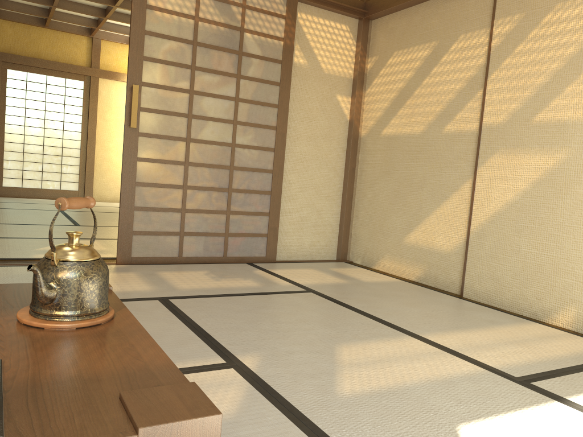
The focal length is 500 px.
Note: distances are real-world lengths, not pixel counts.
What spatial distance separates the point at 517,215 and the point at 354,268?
1482mm

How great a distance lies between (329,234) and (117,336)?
12.0 ft

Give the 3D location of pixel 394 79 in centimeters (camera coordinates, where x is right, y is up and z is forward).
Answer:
(88, 119, 433)

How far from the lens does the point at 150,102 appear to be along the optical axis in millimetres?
3668

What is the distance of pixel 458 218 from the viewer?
12.1 ft

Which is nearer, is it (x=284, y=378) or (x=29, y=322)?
(x=29, y=322)

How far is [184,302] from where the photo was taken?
9.02 ft

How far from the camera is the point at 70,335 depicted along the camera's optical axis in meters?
1.11

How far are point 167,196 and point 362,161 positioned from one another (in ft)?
6.05

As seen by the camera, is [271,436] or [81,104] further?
[81,104]

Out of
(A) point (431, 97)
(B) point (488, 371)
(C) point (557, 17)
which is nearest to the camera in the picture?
(B) point (488, 371)

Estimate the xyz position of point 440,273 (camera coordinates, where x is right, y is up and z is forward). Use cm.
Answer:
(113, -41, 381)

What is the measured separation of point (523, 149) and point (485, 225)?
22.0 inches

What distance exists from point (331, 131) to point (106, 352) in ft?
12.5

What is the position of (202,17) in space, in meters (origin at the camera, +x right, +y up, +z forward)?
(-0.67, 1.51, 3.79)

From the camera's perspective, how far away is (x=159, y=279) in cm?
328

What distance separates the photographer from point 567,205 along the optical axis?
2.96 m

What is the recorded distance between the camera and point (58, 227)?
5293mm

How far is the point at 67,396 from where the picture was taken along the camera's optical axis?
82 centimetres

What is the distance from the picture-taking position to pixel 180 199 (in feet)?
12.7

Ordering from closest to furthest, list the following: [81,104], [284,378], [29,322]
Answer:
[29,322], [284,378], [81,104]

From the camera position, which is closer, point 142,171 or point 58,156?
point 142,171

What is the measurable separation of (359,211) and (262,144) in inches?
45.2
